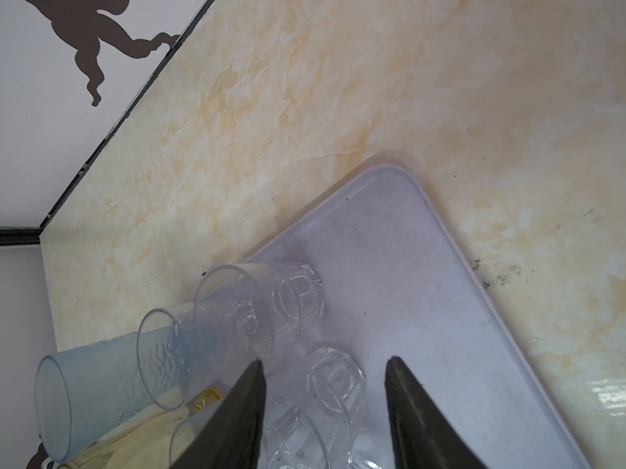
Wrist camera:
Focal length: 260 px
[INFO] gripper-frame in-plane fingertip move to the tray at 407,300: right: 71 millimeters, then down: 65 millimeters
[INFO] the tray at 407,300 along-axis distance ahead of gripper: 106 millimeters
